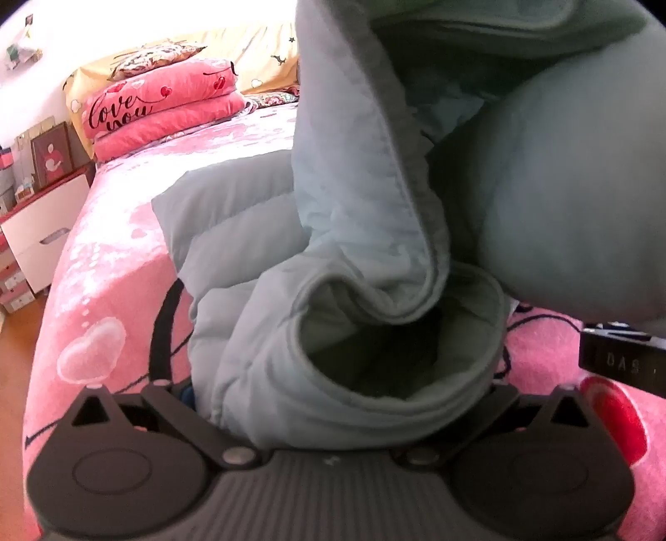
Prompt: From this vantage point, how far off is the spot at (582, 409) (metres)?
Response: Depth: 0.066 m.

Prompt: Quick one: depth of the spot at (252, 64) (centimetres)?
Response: I'd estimate 127.9 cm.

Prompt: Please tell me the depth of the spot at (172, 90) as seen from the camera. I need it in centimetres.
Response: Its depth is about 82.2 cm.

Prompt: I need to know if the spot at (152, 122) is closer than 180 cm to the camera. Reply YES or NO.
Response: YES

